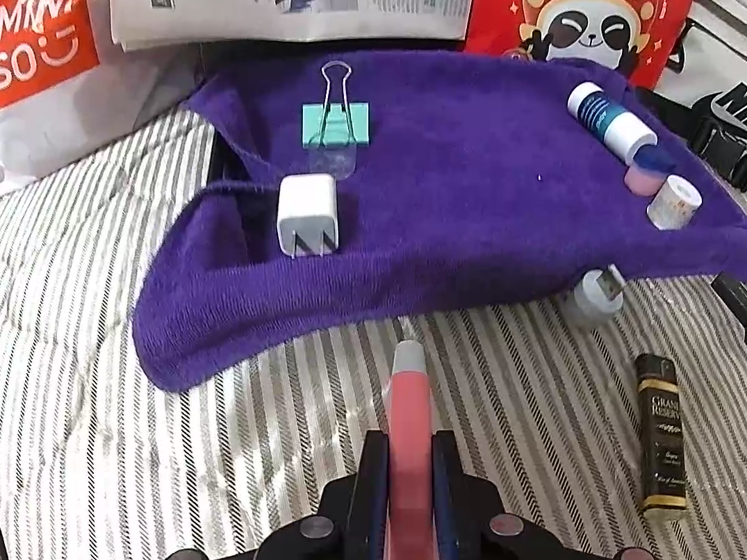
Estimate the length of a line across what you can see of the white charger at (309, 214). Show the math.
Actual span ≈ 2.7 cm
Opposite edges: (276, 217), (337, 213)
Span in the image = √((337 - 276)² + (217 - 213)²) = 61 px
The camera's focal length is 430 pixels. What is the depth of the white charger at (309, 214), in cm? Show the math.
Distance from the camera = focal length · actual span / span in the image = 430 · 2.7 / 61 = 19.0 cm
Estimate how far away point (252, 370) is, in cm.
16.8
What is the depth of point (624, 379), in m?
0.185
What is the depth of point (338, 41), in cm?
25.9
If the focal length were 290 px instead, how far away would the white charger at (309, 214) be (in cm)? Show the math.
Distance from the camera = focal length · actual span / span in the image = 290 · 2.7 / 61 = 12.8 cm
